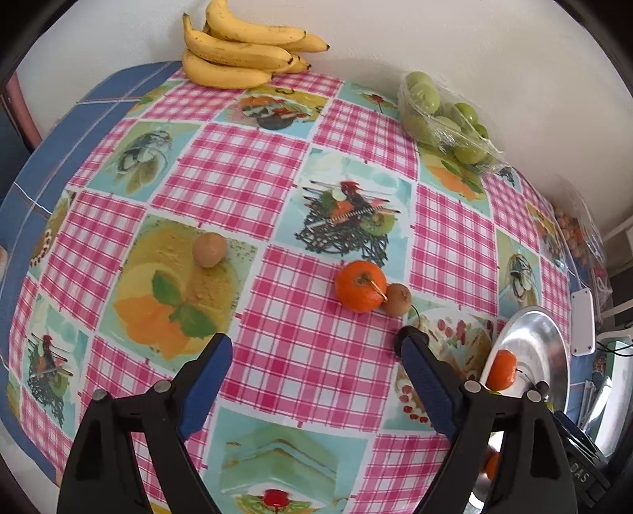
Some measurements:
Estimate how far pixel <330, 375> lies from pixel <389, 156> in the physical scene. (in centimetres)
Around 23.5 centimetres.
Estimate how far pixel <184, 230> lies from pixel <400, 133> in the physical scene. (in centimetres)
Around 29.2 centimetres.
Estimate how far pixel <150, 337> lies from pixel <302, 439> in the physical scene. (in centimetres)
Around 13.7 centimetres.
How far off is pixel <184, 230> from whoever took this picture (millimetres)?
Around 183 millimetres.
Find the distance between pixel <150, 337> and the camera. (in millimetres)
Around 150 millimetres.
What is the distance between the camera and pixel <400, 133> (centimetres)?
Around 27.9 centimetres.
